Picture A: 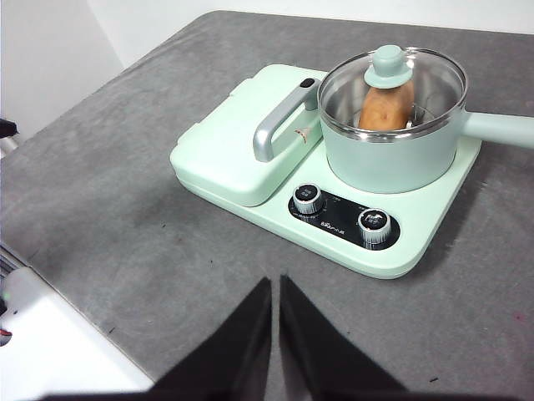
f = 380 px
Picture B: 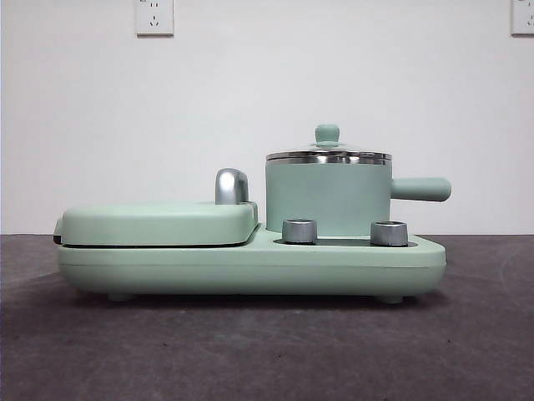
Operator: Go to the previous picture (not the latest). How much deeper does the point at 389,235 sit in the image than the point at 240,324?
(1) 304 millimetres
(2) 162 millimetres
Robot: (1)
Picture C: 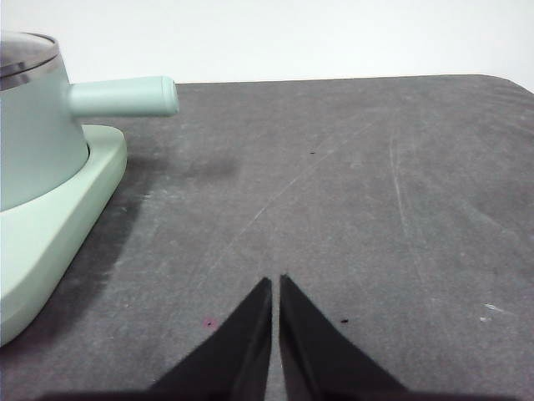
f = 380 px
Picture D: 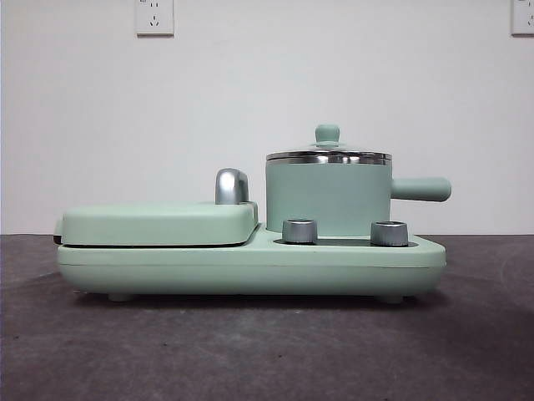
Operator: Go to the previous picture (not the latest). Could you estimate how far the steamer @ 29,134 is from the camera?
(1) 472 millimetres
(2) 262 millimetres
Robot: (2)
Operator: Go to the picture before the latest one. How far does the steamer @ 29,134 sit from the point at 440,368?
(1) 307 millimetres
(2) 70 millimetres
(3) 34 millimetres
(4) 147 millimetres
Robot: (1)
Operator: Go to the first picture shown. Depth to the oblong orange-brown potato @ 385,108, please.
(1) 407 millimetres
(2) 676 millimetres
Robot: (1)
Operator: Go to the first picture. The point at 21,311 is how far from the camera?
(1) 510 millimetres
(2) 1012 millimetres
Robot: (1)
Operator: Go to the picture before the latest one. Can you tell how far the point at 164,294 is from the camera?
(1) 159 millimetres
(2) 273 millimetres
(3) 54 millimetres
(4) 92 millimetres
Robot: (2)
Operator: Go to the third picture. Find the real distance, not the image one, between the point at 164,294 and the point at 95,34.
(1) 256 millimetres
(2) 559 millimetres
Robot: (2)
